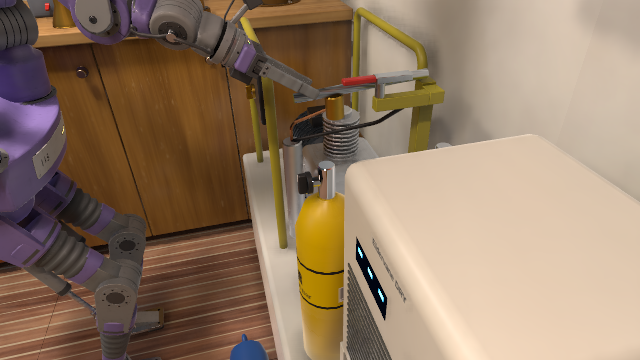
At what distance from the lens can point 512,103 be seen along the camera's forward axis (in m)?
0.736

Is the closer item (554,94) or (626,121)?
(626,121)

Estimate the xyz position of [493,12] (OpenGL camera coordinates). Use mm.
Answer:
(307, 297, -747)

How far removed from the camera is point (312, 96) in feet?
2.384

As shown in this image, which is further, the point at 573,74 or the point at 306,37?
the point at 306,37

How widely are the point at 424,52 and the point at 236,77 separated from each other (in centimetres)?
47.4

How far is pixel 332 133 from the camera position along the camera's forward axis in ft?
3.292

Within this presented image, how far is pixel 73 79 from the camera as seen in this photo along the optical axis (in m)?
1.356

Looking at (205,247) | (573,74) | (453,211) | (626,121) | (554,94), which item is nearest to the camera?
(453,211)

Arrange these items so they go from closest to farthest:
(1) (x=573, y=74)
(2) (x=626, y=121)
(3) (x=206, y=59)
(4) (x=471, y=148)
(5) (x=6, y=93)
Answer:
1. (4) (x=471, y=148)
2. (2) (x=626, y=121)
3. (1) (x=573, y=74)
4. (5) (x=6, y=93)
5. (3) (x=206, y=59)

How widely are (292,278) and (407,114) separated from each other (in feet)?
1.773

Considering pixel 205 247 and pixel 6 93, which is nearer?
pixel 6 93

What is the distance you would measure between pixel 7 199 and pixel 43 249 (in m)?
0.180

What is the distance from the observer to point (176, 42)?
0.632 m

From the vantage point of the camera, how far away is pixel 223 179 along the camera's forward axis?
1694mm

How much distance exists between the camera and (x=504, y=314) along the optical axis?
0.296 metres

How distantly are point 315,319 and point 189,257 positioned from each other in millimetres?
1090

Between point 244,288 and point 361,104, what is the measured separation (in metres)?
0.812

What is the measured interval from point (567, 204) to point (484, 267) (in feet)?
0.426

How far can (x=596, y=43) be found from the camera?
556 millimetres

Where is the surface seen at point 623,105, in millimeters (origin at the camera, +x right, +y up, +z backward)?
(383, 94, -532)

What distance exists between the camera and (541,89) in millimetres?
664

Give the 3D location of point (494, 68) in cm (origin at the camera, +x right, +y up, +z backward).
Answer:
(31.8, 20.3, -76.9)
